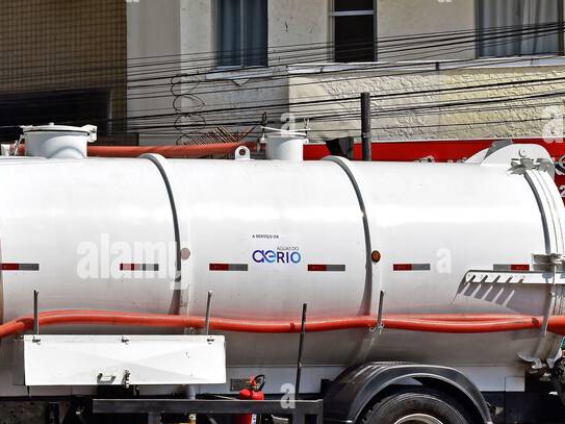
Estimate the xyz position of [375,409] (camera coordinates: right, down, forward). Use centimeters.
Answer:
(74, 158, 1452)

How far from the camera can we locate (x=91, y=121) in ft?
105

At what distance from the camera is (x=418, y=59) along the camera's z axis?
29.8 m

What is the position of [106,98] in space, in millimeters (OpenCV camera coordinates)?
(-3104, -2007, 32104)

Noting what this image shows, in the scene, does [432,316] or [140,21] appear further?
[140,21]

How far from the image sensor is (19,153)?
14960mm

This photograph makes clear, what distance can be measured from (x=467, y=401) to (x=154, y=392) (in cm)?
260

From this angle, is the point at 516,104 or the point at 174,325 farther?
the point at 516,104

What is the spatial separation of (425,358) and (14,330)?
139 inches

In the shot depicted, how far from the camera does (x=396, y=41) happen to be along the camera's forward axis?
98.1ft

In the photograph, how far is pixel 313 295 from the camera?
1455 centimetres

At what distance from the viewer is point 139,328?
46.3 ft

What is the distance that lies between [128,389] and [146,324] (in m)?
0.52

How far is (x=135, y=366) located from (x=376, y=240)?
2.22 metres

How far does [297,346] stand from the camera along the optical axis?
1464cm

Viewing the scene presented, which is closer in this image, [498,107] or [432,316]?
[432,316]

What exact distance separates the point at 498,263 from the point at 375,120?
568 inches

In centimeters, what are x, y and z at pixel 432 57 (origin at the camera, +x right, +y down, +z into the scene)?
(240, -247, 2976)

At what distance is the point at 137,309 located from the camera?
14068 millimetres

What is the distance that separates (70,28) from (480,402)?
18.5 metres

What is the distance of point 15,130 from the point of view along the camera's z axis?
3259 centimetres
